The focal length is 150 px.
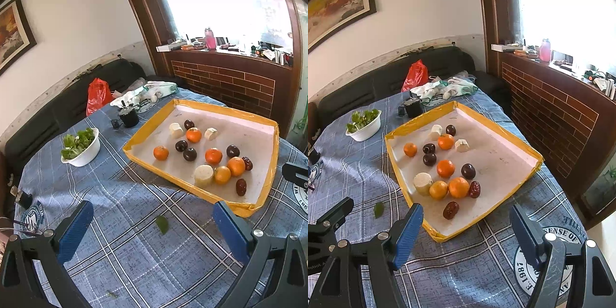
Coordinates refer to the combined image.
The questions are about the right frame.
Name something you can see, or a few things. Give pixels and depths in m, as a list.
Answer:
- loose leaf (378,209): 0.268 m
- black cup (413,108): 0.485 m

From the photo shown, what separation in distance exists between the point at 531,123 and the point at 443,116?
2.723 ft

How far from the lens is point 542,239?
64 millimetres

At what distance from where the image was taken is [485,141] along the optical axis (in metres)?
0.355

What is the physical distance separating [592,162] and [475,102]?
72.3 centimetres

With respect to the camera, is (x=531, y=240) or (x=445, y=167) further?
(x=445, y=167)

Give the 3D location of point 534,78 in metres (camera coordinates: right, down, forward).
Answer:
(0.467, -0.508, 0.828)

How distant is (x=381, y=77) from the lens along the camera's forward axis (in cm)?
128.3

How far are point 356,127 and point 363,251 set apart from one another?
50.4cm

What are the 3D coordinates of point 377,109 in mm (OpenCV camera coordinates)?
(-393, -217, 614)

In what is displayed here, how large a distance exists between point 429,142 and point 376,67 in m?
1.625

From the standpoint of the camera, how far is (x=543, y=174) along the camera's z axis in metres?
0.272

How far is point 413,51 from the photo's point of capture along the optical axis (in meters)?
1.363

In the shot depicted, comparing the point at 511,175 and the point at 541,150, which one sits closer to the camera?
the point at 511,175

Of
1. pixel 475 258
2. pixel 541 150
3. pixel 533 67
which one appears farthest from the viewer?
pixel 541 150

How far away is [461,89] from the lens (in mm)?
513

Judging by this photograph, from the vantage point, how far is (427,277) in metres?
0.167

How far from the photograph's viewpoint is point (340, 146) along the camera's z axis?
0.465m
